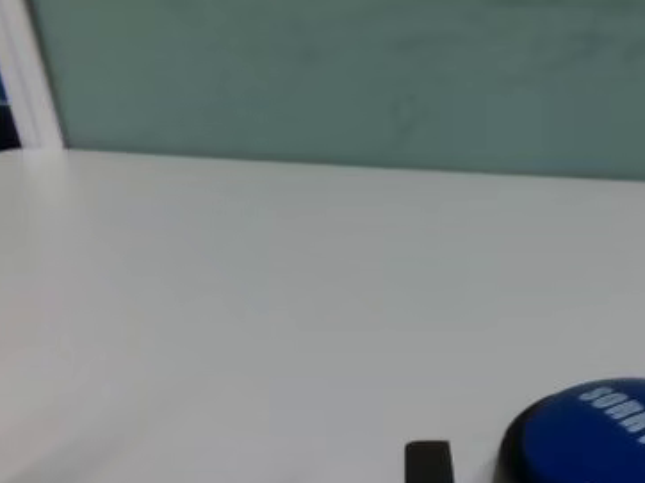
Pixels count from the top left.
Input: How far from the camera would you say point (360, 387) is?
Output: 0.439 metres
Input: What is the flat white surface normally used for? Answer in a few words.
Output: Putting things on
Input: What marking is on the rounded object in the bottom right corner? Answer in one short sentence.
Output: It has pale lettering on it.
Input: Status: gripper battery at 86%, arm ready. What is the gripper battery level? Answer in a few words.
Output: 86%
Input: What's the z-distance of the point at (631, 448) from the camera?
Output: 0.295 metres
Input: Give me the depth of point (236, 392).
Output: 0.451 metres
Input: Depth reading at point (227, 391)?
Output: 0.454 metres
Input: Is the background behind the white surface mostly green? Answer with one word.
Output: Yes
